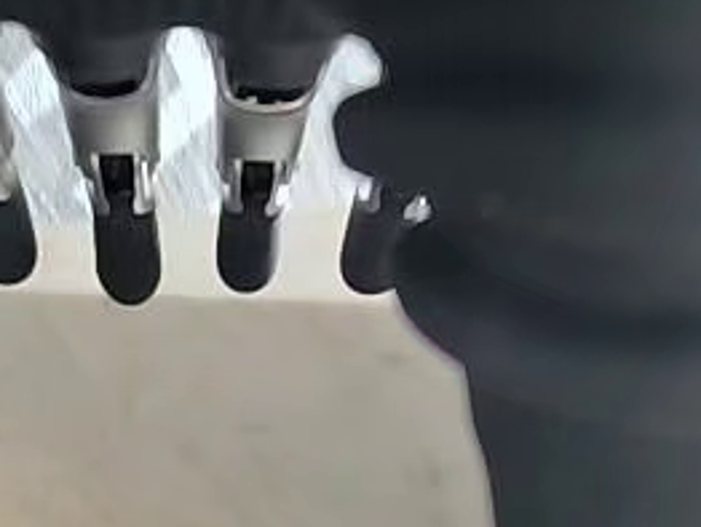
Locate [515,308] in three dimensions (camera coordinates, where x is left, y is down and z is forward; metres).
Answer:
(-0.012, 0.004, 0.065)

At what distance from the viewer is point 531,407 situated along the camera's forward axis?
6.6 centimetres

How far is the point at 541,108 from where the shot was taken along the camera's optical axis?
0.180 ft

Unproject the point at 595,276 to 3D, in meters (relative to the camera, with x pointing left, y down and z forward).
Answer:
(-0.016, 0.001, 0.059)

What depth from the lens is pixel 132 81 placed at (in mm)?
150

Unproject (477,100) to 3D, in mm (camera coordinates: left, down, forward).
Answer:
(-8, -10, 58)

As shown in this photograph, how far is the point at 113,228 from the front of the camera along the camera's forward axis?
192 mm

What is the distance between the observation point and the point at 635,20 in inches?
1.97

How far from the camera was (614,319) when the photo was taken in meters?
0.060

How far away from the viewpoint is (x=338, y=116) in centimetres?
6.9

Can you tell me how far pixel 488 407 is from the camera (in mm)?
69

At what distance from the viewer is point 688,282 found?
0.057m
